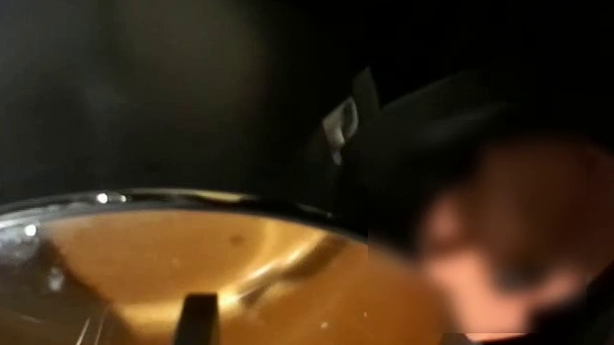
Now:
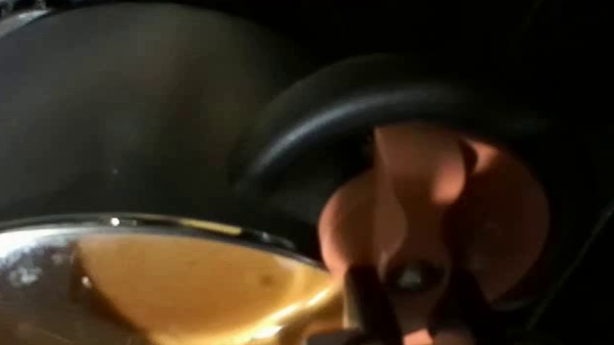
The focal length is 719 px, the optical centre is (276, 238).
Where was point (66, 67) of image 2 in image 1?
[26, 12]
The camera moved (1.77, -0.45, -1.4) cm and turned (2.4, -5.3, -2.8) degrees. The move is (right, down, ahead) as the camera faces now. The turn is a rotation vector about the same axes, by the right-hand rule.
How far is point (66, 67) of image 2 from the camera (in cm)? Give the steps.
Match in image 1: (26, 12)
Lens distortion: small
Without the rotation = (26, 12) rotated by (-2.4, 5.3, 2.8) degrees = (111, 40)
Parallax in x = 111 − 66 = 45 px
Pixels from centre = 111 − 276 = -165 px
Depth = (focal length × move right − pixels from centre × move ahead) ÷ parallax = (719 × 1.77 − (-165) × (-1.4)) ÷ 45 = (1272.63 − 231) ÷ 45 = 1041.63 ÷ 45 = 23.1 cm
